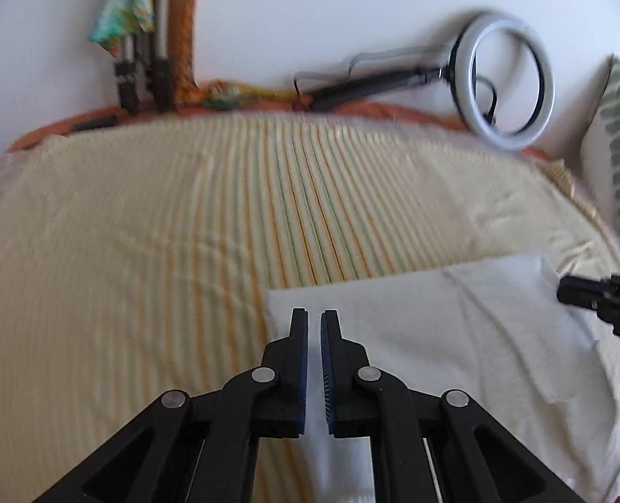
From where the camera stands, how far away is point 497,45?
0.312 meters

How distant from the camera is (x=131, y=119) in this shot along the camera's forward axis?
26.9cm

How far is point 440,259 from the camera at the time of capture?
203 mm

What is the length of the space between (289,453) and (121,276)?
0.462 feet

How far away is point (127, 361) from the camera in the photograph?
0.123 m

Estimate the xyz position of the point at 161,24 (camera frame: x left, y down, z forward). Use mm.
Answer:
(160, -244, 204)

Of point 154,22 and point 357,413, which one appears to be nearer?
point 357,413

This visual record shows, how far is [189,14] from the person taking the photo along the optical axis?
213mm

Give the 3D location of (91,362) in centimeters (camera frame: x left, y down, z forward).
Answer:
(12.1, 6.3, 11.6)

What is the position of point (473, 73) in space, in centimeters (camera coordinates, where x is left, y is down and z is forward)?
(-25.0, -26.8, 32.1)

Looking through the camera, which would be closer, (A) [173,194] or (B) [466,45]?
(A) [173,194]

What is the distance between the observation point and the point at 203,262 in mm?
169

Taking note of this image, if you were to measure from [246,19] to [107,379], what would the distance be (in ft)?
1.274

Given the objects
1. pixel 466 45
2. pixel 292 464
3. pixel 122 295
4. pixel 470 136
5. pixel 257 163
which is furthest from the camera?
pixel 470 136

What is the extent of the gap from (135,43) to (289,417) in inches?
14.32

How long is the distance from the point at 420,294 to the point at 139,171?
0.237 m

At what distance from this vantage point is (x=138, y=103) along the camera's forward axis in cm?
27.4

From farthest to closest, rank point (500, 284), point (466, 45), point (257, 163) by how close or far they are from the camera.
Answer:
point (466, 45) → point (257, 163) → point (500, 284)

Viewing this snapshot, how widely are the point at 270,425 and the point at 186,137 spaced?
0.874 feet

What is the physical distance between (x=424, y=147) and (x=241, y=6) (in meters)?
0.290

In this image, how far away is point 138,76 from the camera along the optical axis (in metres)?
0.248

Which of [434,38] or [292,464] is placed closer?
[292,464]

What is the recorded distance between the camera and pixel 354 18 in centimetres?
28.5
